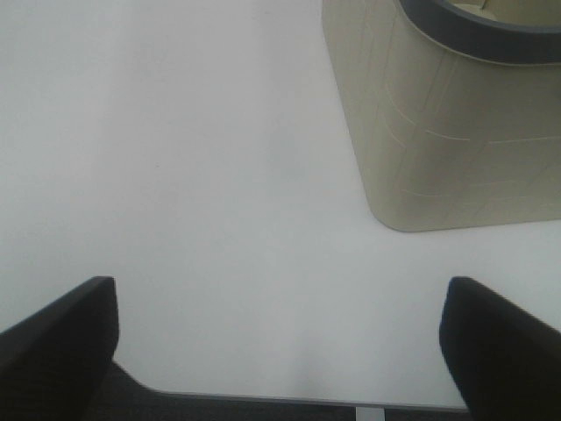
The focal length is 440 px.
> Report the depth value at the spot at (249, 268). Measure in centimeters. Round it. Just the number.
36
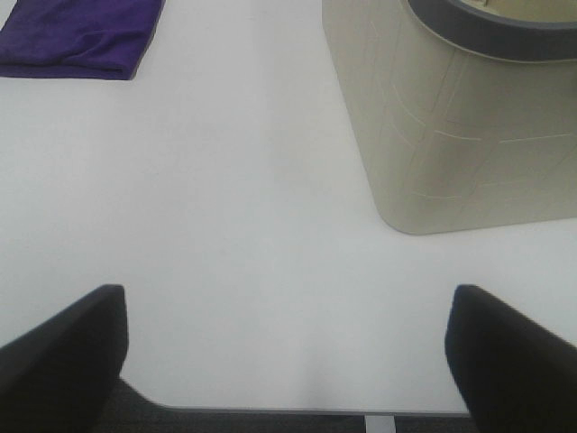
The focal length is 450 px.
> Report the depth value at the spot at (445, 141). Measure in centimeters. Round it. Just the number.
27
